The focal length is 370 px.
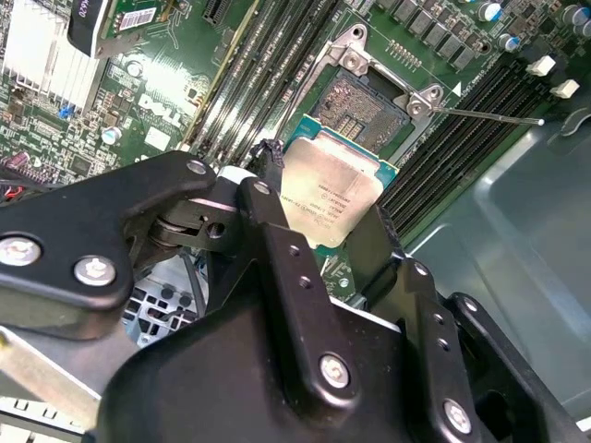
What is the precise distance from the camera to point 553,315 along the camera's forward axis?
158 millimetres

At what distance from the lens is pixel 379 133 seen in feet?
0.726

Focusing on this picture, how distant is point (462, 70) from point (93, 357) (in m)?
0.217

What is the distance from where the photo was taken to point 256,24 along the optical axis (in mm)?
190

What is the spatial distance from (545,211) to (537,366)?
3.16 inches

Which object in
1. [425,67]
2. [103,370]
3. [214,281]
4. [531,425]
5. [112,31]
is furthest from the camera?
[425,67]

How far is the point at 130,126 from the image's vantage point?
224 mm

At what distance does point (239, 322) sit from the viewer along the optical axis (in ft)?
0.235

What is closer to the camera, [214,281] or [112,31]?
[214,281]

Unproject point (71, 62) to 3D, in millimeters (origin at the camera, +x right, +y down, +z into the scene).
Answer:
(-121, -85, 196)

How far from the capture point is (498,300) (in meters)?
0.186

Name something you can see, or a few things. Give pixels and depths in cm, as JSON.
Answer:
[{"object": "cpu", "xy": [332, 189], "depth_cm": 15.1}]

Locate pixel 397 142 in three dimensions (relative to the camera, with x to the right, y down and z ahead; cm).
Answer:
(6.4, -4.7, 22.5)

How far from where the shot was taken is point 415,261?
12.8cm

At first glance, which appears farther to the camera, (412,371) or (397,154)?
(397,154)

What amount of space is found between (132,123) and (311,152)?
136 millimetres

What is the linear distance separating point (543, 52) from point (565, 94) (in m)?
0.026

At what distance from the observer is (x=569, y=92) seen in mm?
189
